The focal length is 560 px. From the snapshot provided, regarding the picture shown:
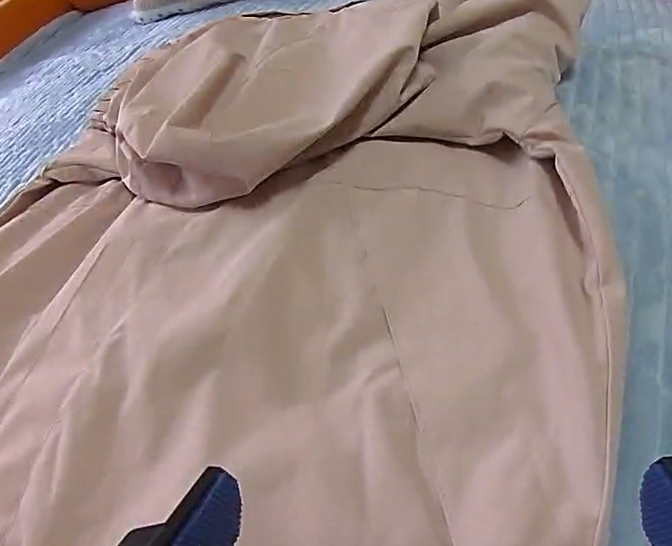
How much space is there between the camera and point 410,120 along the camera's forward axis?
0.360 m

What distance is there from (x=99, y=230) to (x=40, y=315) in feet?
0.291

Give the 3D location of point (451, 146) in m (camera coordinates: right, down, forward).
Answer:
(0.073, -0.083, 0.349)

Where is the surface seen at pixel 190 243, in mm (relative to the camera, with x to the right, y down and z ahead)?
(-94, -20, 349)

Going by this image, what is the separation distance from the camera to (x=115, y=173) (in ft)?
1.518

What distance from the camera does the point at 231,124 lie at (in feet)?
1.152

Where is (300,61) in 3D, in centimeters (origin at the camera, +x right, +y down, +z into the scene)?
(-3.1, -15.9, 39.9)

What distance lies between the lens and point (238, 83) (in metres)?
0.398

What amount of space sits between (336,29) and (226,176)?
0.593 ft

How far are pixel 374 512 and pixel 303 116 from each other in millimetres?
246

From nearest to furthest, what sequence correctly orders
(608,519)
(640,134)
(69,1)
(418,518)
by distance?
(608,519) < (418,518) < (640,134) < (69,1)

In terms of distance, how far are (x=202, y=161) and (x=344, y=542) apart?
242 millimetres

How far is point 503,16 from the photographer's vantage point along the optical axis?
0.390 meters

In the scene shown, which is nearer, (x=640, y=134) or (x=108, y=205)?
(x=640, y=134)

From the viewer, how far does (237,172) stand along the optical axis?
13.37 inches

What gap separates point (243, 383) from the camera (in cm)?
26.0

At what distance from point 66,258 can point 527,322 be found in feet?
1.129

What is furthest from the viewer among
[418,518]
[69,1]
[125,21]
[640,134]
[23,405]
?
[69,1]

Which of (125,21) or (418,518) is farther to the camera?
(125,21)

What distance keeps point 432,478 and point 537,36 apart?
1.069 feet

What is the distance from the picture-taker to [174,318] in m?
0.304

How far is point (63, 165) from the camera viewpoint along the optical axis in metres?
0.500

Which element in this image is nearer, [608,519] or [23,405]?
[608,519]
